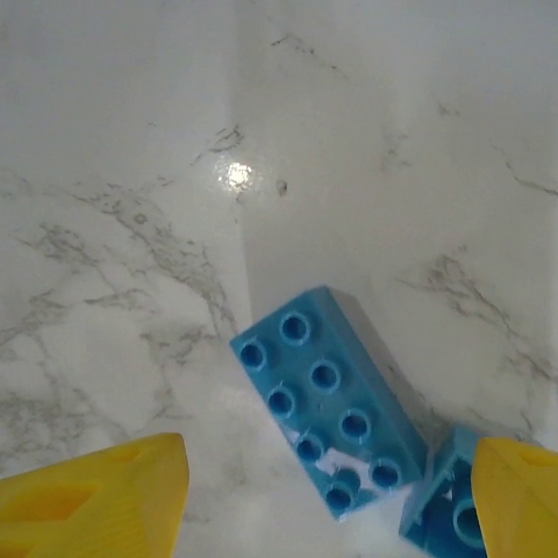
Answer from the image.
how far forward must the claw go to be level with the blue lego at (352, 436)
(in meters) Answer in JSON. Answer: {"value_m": 0.03}
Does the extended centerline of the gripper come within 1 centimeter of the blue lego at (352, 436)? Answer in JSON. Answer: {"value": false}
